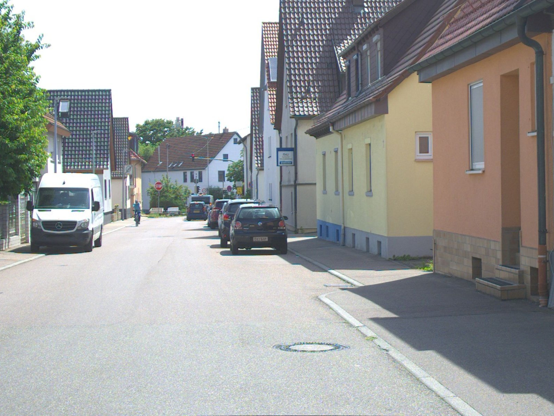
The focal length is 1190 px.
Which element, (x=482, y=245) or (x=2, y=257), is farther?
(x=2, y=257)

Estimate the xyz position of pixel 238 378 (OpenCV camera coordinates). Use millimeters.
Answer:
(-328, 1450, 10200)

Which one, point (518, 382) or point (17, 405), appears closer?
point (17, 405)

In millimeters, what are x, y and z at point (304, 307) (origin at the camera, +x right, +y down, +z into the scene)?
(393, 1393, 16793)

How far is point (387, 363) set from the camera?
1104 centimetres

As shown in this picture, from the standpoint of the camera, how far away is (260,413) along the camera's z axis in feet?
27.9

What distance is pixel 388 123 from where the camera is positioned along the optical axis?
95.2 ft

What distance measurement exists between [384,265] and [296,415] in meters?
18.0

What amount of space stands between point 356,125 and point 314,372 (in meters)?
23.4

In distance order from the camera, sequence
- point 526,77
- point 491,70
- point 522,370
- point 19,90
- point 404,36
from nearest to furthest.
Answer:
point 522,370 → point 526,77 → point 491,70 → point 404,36 → point 19,90

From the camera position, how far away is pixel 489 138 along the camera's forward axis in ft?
61.9

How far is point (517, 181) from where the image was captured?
17365mm

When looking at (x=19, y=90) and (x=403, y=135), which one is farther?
(x=19, y=90)

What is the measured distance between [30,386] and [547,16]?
27.5 feet

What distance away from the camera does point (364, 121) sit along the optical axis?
31.7m

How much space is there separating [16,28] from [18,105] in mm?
3513

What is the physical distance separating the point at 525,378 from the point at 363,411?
191 cm

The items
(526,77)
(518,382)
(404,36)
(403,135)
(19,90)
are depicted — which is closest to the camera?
(518,382)

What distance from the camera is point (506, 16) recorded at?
1729 cm

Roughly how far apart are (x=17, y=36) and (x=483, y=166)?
76.8ft

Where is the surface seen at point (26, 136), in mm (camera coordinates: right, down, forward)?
(-7834, -2211, 37131)

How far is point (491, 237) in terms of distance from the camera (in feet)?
61.5

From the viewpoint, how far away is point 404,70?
30.9 metres
